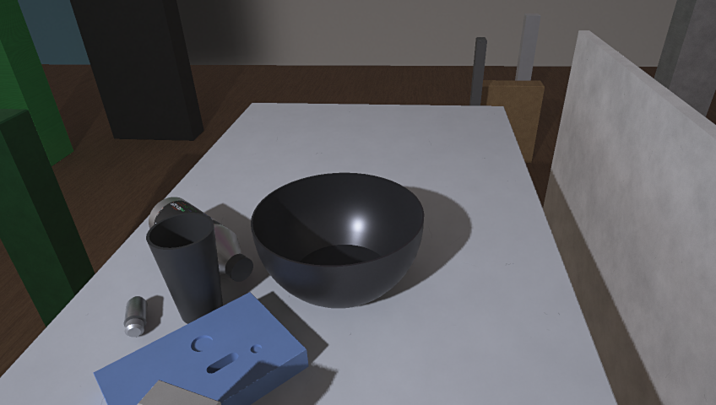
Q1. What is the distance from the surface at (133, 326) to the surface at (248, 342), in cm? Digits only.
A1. 13.2

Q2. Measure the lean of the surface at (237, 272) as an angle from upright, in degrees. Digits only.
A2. 0

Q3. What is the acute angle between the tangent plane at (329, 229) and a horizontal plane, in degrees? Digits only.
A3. 54

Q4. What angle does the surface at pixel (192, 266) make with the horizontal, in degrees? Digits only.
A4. 85

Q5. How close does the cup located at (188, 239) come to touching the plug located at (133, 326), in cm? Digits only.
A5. 3.3

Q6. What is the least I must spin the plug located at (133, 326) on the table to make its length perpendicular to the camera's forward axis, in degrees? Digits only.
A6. 72

